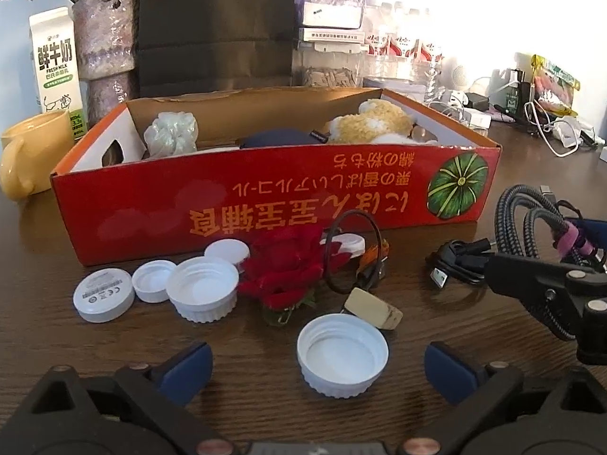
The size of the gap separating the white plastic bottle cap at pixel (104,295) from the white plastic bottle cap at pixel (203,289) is 2.4 centimeters.
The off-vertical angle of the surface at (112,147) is 13°.
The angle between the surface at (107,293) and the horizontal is 2°.
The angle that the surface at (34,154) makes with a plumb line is 1°.
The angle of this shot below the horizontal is 32°.
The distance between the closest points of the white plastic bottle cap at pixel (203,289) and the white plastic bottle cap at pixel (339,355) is 4.3 centimeters.
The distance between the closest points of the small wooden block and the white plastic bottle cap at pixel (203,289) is 5.7 centimeters.
